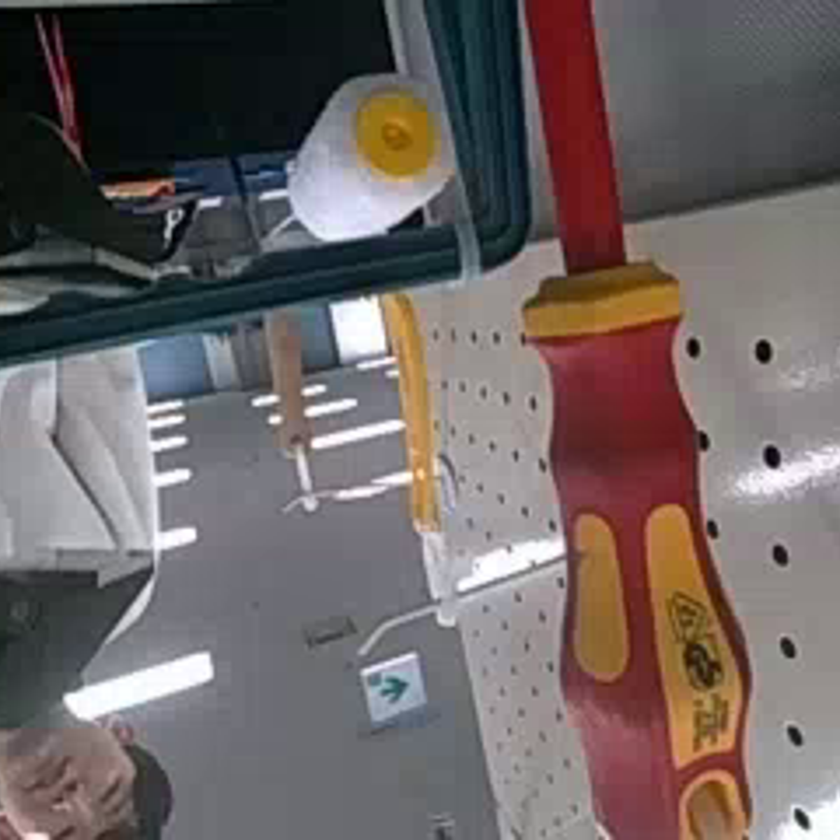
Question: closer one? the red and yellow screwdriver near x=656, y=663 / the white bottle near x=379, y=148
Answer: The red and yellow screwdriver

